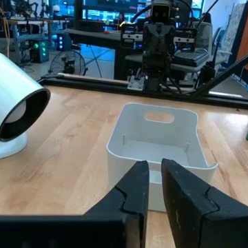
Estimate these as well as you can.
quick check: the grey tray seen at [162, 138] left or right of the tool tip right
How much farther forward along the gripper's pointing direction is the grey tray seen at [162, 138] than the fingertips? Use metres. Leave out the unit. 0.322
